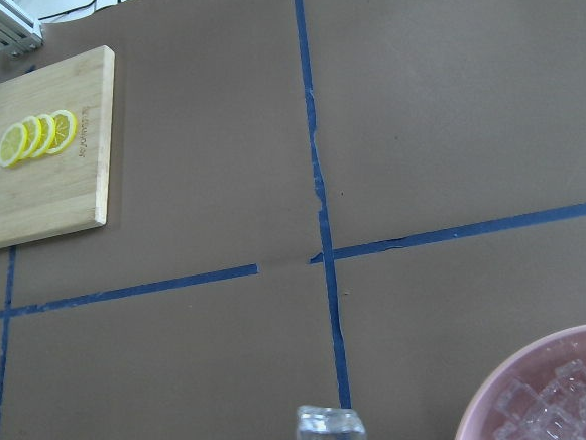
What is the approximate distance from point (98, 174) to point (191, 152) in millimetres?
115

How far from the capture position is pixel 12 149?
59.0cm

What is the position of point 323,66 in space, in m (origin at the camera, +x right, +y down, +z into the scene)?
(0.032, -0.164, 0.497)

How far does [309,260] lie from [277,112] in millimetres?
168

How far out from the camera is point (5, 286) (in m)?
0.561

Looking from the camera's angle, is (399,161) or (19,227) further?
(19,227)

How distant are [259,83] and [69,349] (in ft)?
1.174

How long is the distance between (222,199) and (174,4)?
0.290 metres

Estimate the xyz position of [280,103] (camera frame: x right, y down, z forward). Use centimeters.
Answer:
(-1.3, -12.5, 50.2)

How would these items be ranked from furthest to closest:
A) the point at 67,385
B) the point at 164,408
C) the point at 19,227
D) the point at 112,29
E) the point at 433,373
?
the point at 112,29
the point at 19,227
the point at 67,385
the point at 164,408
the point at 433,373

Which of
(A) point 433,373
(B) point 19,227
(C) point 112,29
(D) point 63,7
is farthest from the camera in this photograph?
(D) point 63,7

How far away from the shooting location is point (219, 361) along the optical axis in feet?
1.448

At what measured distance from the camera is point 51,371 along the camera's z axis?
50.3 cm

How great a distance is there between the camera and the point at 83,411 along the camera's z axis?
476 millimetres

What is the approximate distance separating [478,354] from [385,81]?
269 millimetres

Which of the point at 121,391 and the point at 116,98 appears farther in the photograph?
the point at 116,98

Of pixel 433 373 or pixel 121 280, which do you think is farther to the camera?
pixel 121 280

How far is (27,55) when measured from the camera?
0.666 m

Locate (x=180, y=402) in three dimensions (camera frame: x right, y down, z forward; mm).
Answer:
(-108, 173, 443)

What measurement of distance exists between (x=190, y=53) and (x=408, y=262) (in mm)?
366

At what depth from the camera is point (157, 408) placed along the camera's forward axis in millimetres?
449

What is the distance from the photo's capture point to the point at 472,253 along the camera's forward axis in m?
0.393

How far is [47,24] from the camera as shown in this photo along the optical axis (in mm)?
673
